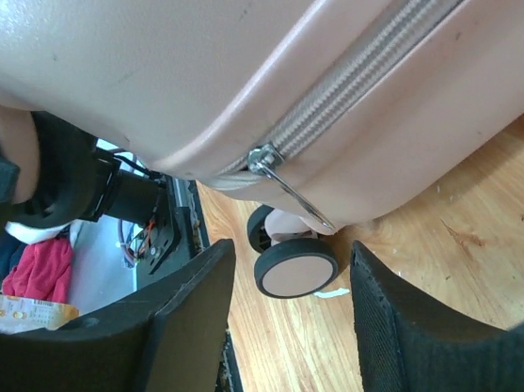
<question>If the frame were rotated by two half-turns, where would the zip at pixel (376,53) sit relative to the small black wheel at pixel (260,241), right or left?</question>
<answer>right</answer>
<question>A list sorted from nearest to farthest from the camera puts the zip at pixel (376,53) before the small black wheel at pixel (260,241). Is that order wrong or correct?</question>
<answer>correct</answer>
<question>Is it false that the small black wheel at pixel (260,241) is closer to the camera than the zip at pixel (376,53)?</question>
<answer>yes</answer>
<question>Scanning the image left to right, which of the zip at pixel (376,53) or the small black wheel at pixel (260,241) would the arm reach last?</question>
<answer>the zip</answer>
